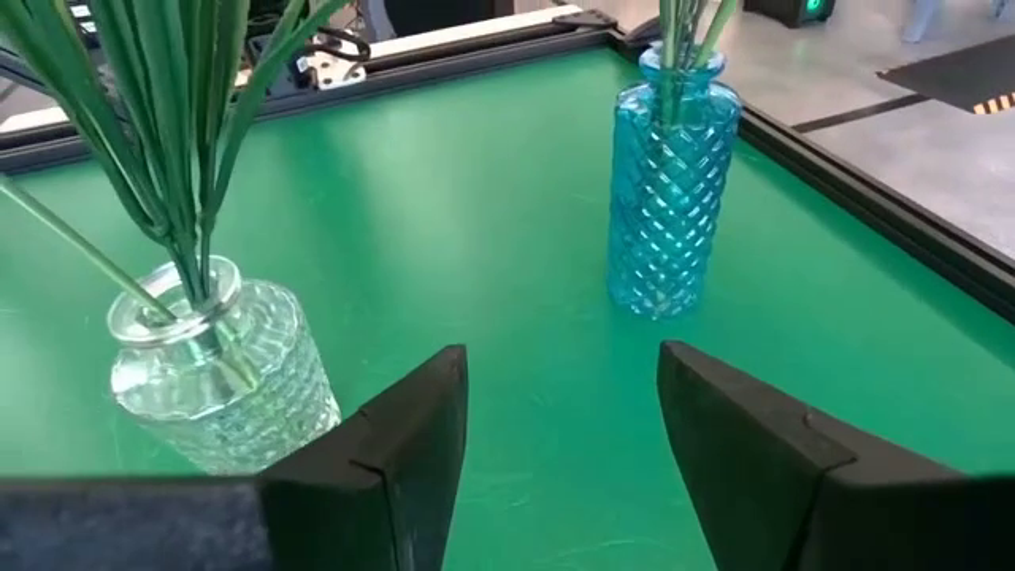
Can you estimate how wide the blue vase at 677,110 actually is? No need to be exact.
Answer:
Maybe 5 centimeters.
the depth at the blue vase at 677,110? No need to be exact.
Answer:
22 centimeters from the camera.
